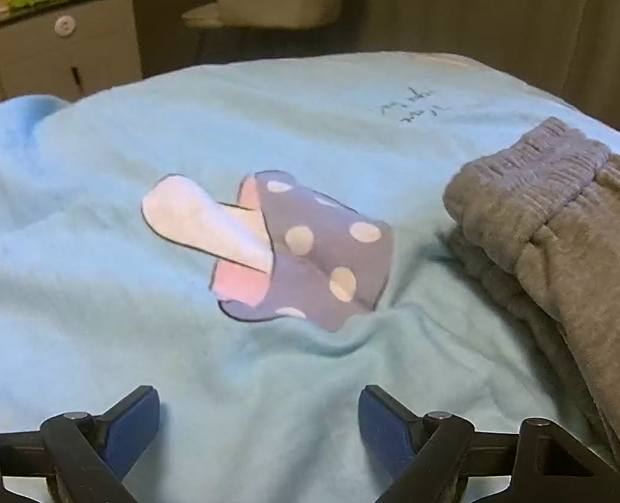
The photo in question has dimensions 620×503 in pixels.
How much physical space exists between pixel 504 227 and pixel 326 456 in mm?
125

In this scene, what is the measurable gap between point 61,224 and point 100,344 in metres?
0.090

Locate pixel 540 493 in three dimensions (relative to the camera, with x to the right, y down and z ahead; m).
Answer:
(0.042, 0.041, 0.062)

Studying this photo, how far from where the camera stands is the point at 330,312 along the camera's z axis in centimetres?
20.0

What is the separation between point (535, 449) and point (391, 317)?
0.124 metres

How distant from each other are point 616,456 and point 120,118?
37.7 cm

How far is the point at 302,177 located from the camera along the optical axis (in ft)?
0.918

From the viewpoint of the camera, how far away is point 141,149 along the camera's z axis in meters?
0.285

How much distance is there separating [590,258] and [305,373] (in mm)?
137

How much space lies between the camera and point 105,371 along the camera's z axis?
17.2cm

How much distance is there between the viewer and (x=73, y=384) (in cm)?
16.5

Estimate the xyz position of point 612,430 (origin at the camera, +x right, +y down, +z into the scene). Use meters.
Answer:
(0.131, 0.071, 0.145)

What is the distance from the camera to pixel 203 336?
0.181 meters

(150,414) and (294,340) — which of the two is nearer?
(150,414)

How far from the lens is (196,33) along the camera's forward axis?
4.167 feet

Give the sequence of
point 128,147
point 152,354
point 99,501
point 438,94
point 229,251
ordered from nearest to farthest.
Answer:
point 99,501 → point 152,354 → point 229,251 → point 128,147 → point 438,94

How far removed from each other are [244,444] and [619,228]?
0.689 feet

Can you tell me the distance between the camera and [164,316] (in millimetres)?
186

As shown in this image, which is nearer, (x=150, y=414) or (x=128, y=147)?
(x=150, y=414)

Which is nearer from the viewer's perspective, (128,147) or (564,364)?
(564,364)

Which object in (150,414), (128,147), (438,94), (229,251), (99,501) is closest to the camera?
(99,501)

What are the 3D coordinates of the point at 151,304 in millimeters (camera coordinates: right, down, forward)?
(-70, 23, 188)

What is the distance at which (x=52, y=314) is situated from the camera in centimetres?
18.6
